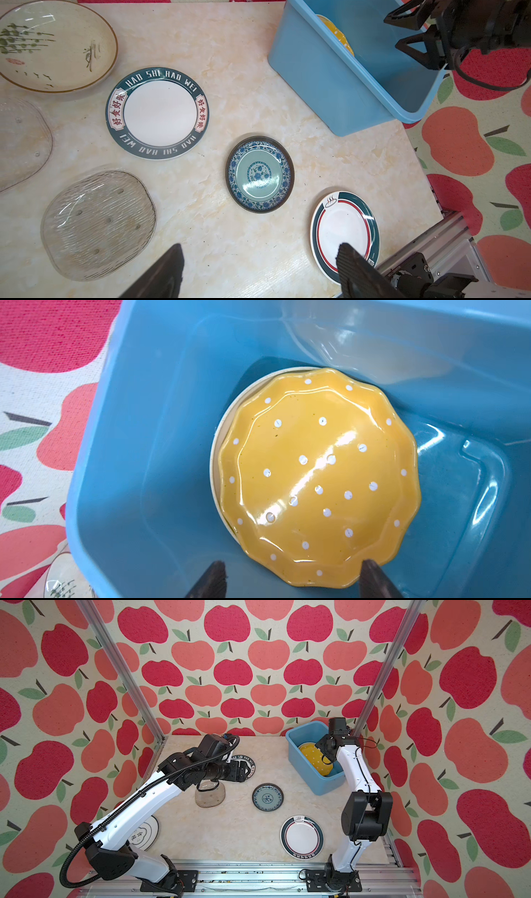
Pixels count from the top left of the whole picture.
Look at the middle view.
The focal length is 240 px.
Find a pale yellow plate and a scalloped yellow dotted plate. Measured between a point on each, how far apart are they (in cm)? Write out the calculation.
Pale yellow plate: at (215, 458), depth ≈ 24.9 cm
Scalloped yellow dotted plate: at (320, 477), depth ≈ 24.2 cm
Offset across the image ≈ 11.0 cm
Depth offset = 24.9 - 24.2 = 0.7 cm
Total distance = sqrt(offset across the image^2 + depth offset^2) = sqrt(11.0^2 + 0.7^2) = 11.0 cm
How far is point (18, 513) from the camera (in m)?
0.406
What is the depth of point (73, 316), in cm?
26.0
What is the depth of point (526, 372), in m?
0.111
